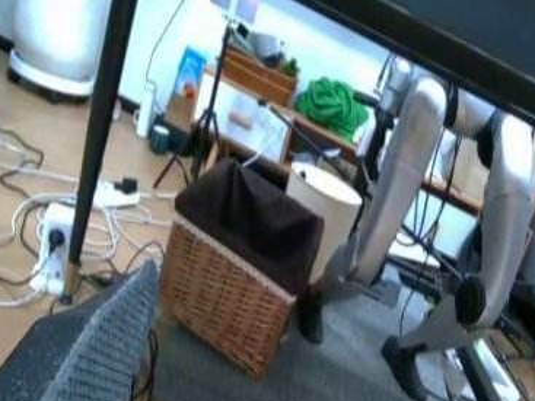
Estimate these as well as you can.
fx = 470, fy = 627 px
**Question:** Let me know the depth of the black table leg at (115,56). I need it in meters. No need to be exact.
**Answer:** 0.99 meters

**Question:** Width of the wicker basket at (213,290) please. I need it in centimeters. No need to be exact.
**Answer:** 18 centimeters

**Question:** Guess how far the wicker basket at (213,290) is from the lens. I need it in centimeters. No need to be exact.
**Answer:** 106 centimeters

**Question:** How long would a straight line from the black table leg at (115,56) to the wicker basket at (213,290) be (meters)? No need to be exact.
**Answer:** 0.42 meters

